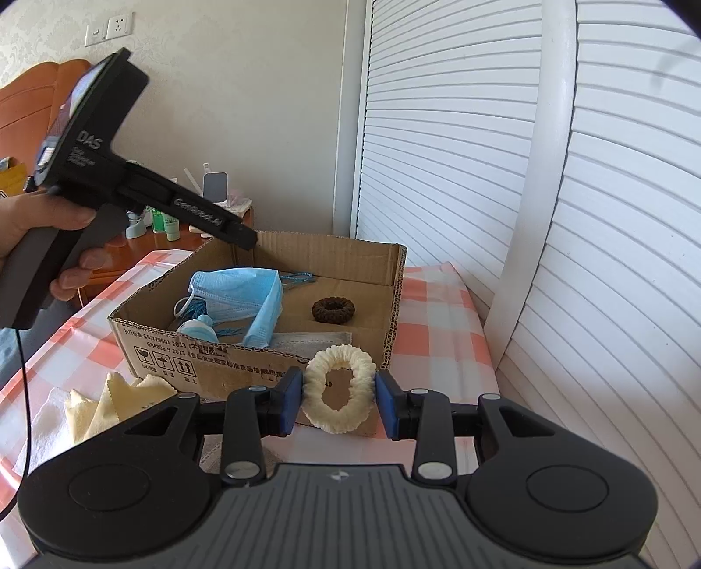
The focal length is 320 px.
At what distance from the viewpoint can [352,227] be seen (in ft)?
3.610

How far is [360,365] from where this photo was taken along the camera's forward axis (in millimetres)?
140

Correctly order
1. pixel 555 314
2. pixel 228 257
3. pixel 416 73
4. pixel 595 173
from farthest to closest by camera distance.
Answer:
pixel 416 73
pixel 228 257
pixel 555 314
pixel 595 173

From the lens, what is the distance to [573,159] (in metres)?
0.231

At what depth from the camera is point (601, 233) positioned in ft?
0.709

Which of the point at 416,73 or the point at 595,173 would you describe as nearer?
the point at 595,173

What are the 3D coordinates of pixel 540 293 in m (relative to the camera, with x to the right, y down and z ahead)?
(0.219, -0.008, 0.304)

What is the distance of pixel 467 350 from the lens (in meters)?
0.349

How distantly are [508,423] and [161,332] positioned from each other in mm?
249

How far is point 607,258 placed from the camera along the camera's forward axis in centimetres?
21.3

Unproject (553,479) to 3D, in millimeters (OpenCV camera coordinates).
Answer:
(43, 36, 47)

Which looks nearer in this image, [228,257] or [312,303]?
[312,303]

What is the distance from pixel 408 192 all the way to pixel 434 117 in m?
0.190

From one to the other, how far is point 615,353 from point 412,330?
23.4cm

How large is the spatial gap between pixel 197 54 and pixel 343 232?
0.795m

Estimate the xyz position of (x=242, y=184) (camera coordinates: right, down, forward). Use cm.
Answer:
(-30.8, -37.6, 98.5)

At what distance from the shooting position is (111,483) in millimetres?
43

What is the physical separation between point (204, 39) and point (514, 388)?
1.148 meters

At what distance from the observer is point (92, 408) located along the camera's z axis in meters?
0.223

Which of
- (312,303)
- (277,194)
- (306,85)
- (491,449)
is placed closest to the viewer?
(491,449)

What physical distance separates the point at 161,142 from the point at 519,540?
1.120 meters

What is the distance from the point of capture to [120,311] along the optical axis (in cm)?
26.4

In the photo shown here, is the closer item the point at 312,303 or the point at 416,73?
the point at 312,303
